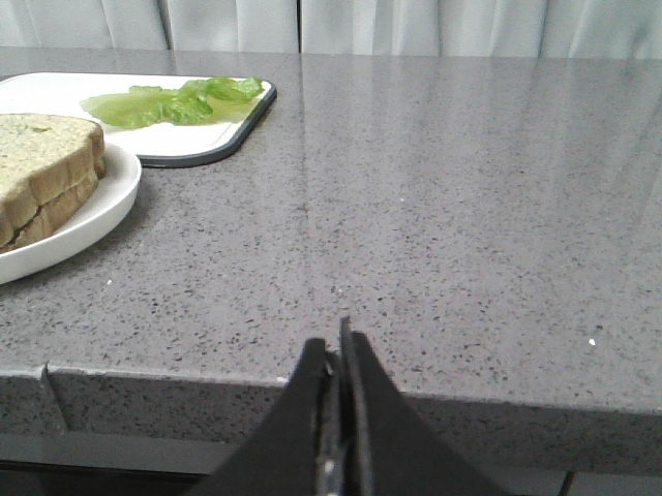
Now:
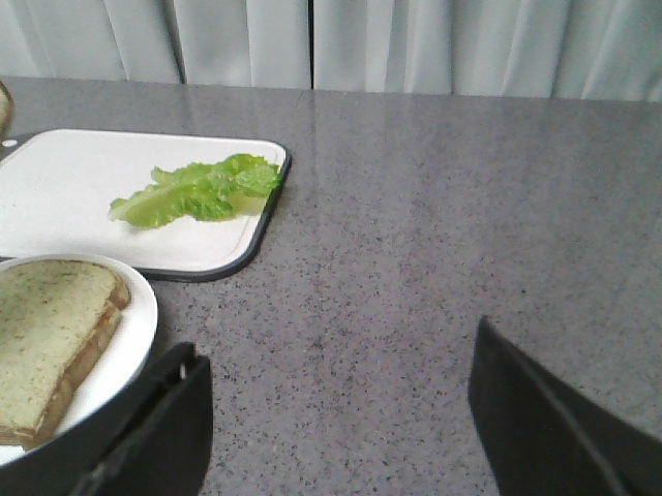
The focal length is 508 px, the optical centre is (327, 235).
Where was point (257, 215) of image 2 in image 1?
[239, 122]
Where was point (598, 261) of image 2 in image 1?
[598, 153]
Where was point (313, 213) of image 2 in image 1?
[299, 125]
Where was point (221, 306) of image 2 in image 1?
[198, 184]
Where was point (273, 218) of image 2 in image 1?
[256, 128]
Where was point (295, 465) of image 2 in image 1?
[274, 290]
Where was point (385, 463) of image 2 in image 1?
[376, 288]
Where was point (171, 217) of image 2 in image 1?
[148, 122]
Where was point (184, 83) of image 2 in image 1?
[170, 49]
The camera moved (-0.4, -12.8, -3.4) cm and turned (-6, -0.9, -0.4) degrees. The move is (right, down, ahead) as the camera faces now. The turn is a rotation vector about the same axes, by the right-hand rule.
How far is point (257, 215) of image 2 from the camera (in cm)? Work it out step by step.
Match in image 1: (239, 122)
Lens distortion: small
Without the rotation = (239, 122) rotated by (6, 0.9, 0.4) degrees = (246, 64)
Parallax in y = 64 - 215 = -151 px
Pixels from centre = 64 - 235 = -171 px
Depth = (focal length * move down - pixels from centre * move ahead) / parallax = (508 * (-12.8) - (-171) * (-3.4)) / (-151) = (-6502.4 - 581.4) / (-151) = -7083.8 / (-151) = 46.9 cm
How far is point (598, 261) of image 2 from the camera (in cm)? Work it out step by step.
Match in image 1: (598, 153)
Lens distortion: small
Without the rotation = (598, 153) rotated by (6, 0.9, 0.4) degrees = (615, 98)
Parallax in y = 98 - 261 = -163 px
Pixels from centre = 98 - 235 = -137 px
Depth = (focal length * move down - pixels from centre * move ahead) / parallax = (508 * (-12.8) - (-137) * (-3.4)) / (-163) = (-6502.4 - 465.8) / (-163) = -6968.2 / (-163) = 42.7 cm
